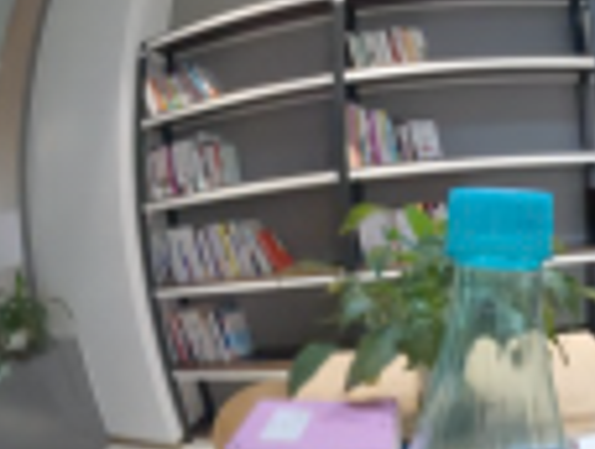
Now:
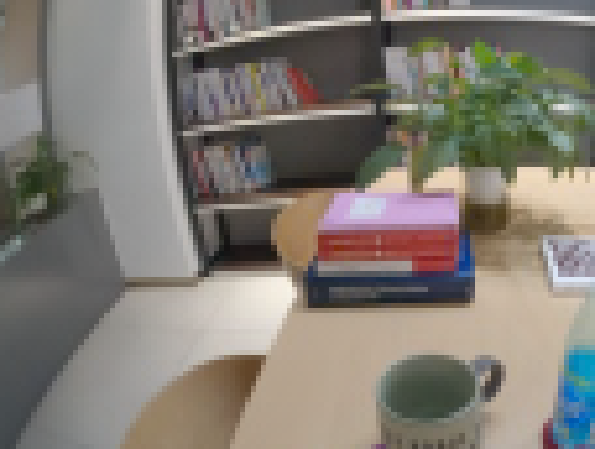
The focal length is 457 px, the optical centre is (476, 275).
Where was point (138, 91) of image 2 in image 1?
[110, 243]
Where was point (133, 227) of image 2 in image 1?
[112, 384]
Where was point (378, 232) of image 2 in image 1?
out of view
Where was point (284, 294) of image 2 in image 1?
out of view
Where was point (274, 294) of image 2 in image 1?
out of view
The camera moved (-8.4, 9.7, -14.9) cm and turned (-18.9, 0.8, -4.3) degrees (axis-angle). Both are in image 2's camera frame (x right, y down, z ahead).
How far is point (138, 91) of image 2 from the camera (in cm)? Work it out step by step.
Same point in image 1: (110, 243)
Lens distortion: too large to triangulate
Depth by eye ≈ 160.9 cm
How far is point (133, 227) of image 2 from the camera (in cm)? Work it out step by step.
Same point in image 1: (112, 384)
Lens distortion: too large to triangulate
Depth by eye ≈ 196.4 cm
